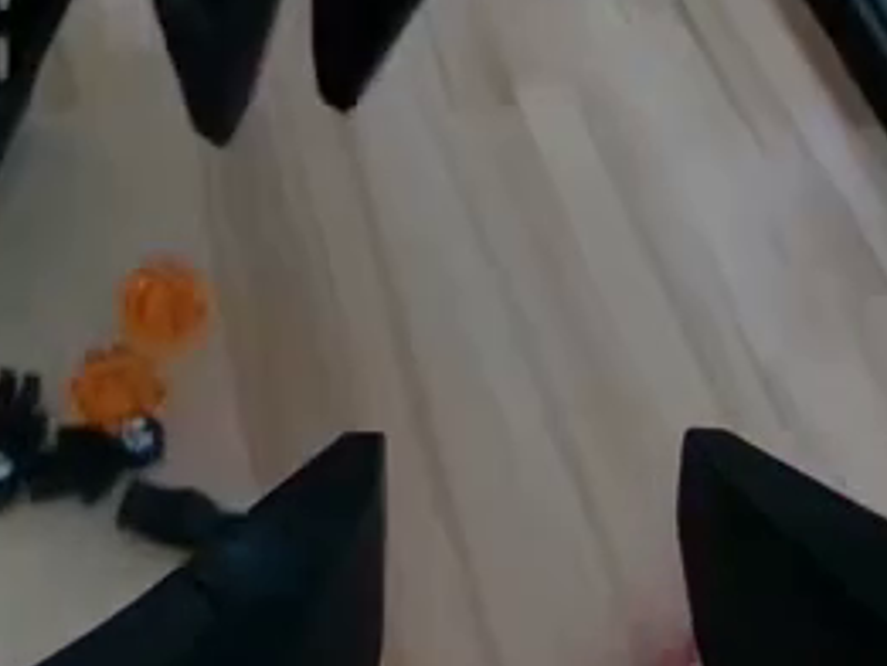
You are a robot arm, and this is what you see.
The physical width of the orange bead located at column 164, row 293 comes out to 24 millimetres.
